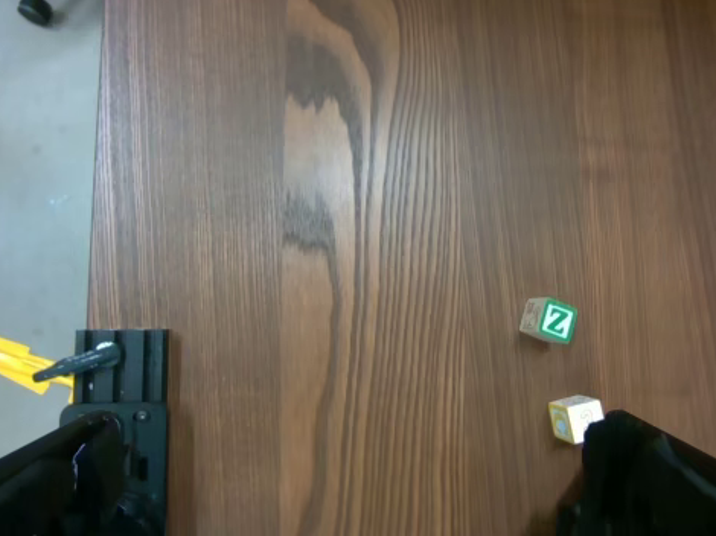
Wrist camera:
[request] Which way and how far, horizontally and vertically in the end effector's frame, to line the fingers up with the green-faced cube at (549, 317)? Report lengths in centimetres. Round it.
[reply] 15 centimeters right and 14 centimeters down.
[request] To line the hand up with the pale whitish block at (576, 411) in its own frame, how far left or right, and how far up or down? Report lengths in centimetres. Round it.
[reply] 17 centimeters right and 21 centimeters down.
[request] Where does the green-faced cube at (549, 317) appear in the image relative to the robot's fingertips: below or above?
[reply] Above.
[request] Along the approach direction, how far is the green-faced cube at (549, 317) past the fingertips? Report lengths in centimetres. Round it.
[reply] 27 centimeters.
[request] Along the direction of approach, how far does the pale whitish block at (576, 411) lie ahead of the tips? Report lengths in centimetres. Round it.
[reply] 23 centimeters.
